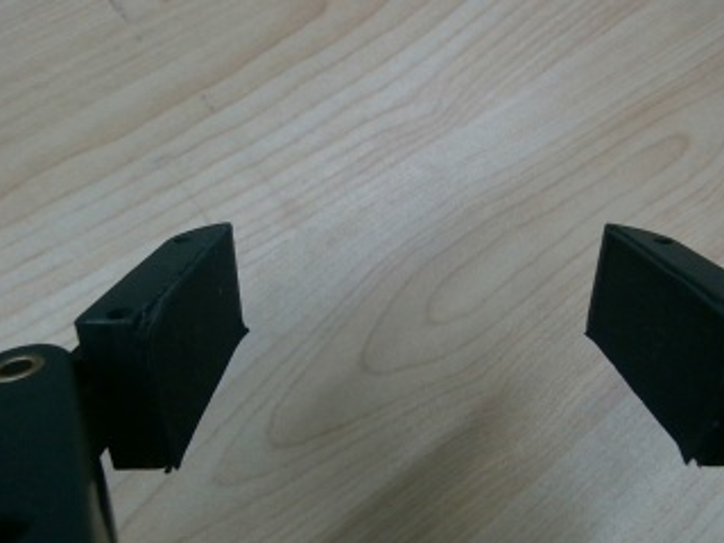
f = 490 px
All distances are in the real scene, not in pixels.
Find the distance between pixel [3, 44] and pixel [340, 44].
Roughly 0.127 m.
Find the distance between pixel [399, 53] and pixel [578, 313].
Roughly 0.110 m.
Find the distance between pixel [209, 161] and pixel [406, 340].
Roughly 0.087 m.
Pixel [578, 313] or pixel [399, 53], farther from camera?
Farther: pixel [399, 53]
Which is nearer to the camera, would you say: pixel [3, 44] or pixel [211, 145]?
Pixel [211, 145], by the look of it.
